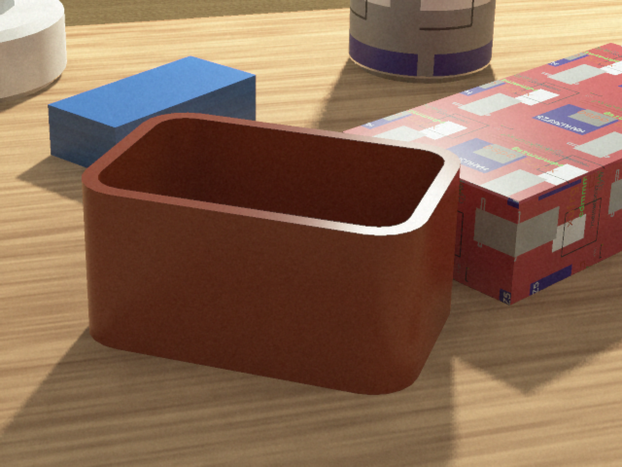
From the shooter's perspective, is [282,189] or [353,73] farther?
[353,73]

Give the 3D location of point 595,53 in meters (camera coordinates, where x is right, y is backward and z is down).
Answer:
(0.126, -0.649, -0.080)

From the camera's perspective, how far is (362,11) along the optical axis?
0.727 metres

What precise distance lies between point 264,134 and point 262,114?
0.560ft

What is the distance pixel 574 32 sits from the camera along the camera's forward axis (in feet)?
2.663

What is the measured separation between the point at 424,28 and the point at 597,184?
0.207m

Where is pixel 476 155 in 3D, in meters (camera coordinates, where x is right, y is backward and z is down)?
(0.061, -0.537, -0.029)

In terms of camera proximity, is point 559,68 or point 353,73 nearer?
point 559,68

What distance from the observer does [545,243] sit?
0.518 m

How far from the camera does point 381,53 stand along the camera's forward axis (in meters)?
0.725

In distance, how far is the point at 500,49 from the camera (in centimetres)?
78.2

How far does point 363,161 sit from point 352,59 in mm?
247

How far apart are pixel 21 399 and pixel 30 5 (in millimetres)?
313

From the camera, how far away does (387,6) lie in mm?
714

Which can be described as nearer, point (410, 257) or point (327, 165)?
point (410, 257)

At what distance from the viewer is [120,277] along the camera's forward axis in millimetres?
471

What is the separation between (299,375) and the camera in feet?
1.524
